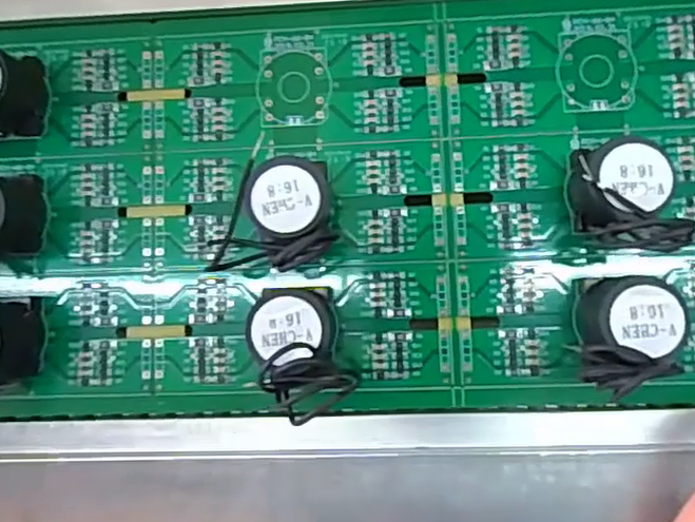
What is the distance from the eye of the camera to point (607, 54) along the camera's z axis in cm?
21.3

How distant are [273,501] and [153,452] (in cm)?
4.1

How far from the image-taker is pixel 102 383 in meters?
0.221

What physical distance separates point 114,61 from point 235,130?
0.050m

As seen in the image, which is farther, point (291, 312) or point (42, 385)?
point (42, 385)

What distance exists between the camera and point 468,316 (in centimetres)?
21.3

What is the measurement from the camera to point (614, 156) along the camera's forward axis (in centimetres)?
18.6

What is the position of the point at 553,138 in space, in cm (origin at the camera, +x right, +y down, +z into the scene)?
(6.7, -4.0, 21.3)

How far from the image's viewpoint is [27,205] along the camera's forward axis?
8.79 inches

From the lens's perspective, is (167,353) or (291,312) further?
(167,353)

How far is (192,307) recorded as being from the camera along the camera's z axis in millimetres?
220

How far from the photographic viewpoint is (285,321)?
0.191 metres

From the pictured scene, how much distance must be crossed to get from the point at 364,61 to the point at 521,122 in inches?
2.21

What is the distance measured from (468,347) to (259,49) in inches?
4.79

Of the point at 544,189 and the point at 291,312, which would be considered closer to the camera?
the point at 291,312

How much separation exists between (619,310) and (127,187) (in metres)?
0.161

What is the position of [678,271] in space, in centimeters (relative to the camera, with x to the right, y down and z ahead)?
(10.4, 0.3, 20.8)

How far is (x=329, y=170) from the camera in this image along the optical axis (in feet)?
0.720

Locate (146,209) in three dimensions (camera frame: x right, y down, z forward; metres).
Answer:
(-0.068, -0.018, 0.224)

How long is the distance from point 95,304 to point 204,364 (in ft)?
0.138

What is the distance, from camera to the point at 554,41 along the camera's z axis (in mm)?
215
